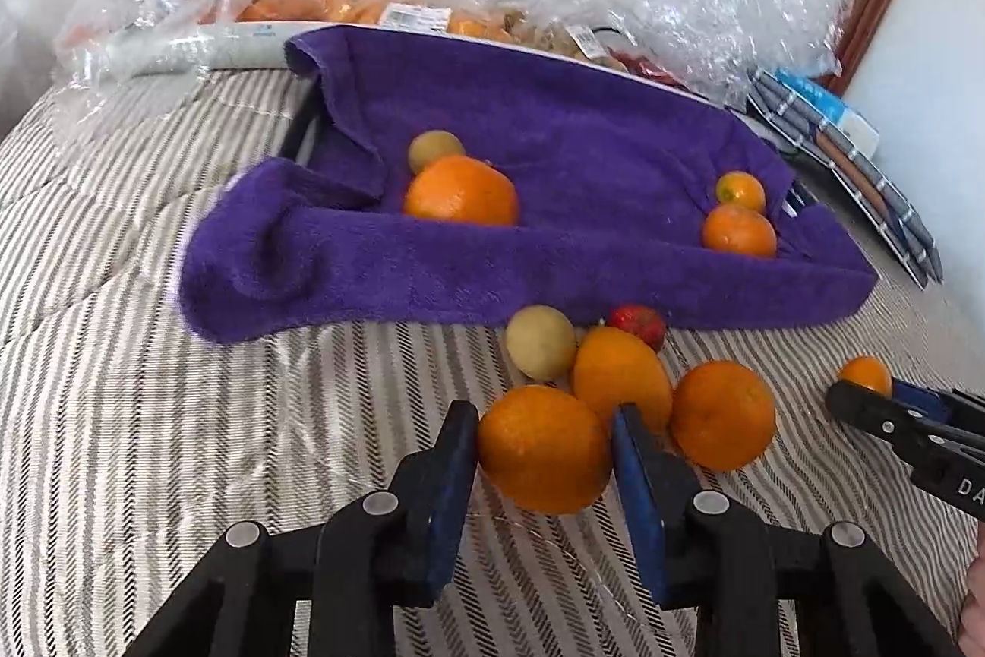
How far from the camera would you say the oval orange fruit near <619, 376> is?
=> About 14.1 centimetres
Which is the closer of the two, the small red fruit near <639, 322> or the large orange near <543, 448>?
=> The large orange
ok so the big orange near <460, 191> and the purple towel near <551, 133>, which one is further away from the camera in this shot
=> The purple towel
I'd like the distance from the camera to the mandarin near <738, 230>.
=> About 22.5 centimetres
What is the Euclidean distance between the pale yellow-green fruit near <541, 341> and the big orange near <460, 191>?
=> About 5.8 centimetres
